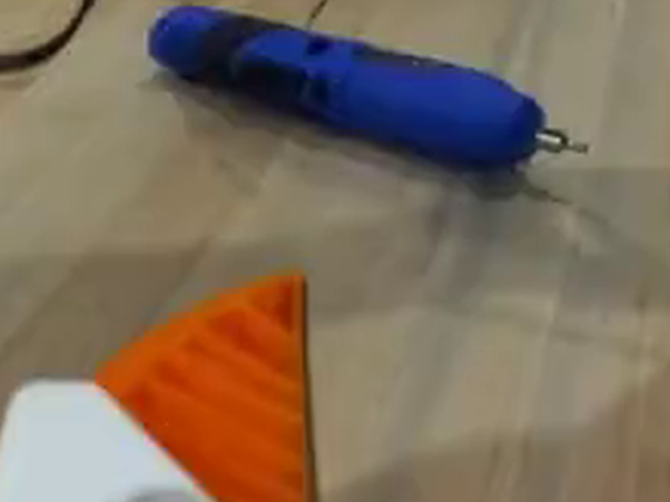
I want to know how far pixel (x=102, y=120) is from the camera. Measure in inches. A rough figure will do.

21 in.

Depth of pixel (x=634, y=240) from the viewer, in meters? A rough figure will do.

0.51 m.

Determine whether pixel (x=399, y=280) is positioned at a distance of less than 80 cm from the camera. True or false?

True.

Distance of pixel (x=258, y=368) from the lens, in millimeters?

136 mm.

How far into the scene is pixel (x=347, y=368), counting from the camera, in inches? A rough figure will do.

16 in.

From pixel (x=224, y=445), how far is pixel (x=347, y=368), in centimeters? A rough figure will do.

30 cm.

